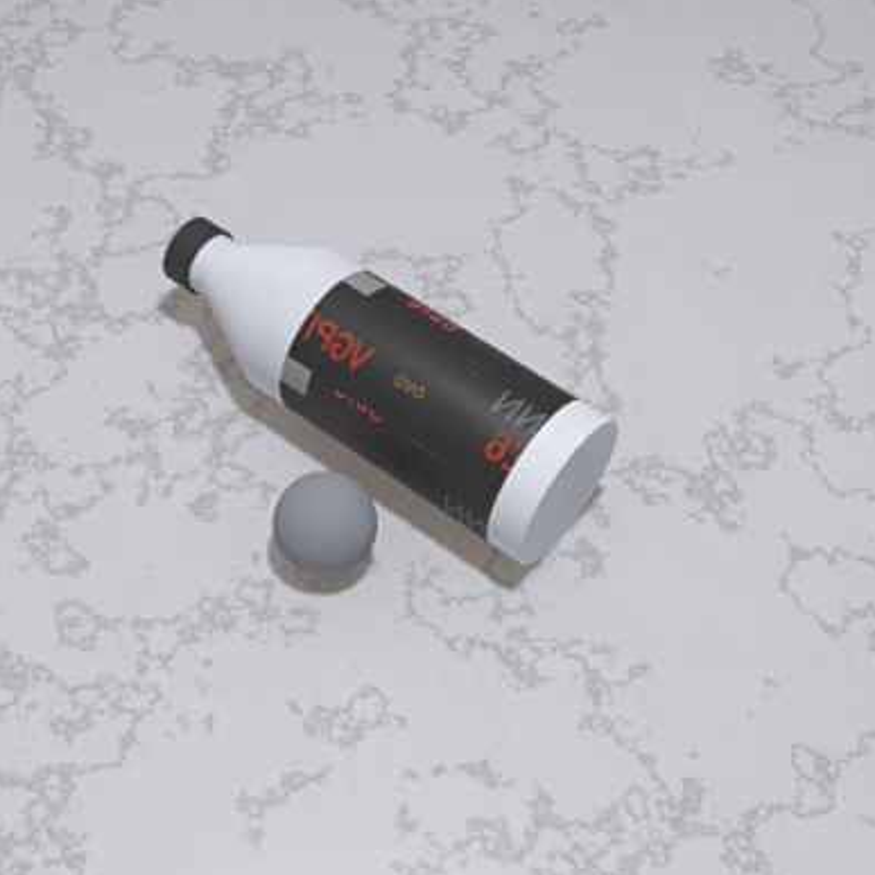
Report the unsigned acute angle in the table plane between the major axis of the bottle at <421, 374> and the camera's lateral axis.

37 deg

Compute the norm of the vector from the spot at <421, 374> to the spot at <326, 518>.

6.5 centimeters

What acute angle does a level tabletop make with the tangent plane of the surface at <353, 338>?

26 deg

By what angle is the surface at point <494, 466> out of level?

48 deg

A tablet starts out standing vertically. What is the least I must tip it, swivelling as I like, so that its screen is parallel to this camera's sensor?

51 deg

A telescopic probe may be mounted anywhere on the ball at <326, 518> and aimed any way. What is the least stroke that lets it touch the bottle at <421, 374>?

1.3 centimeters

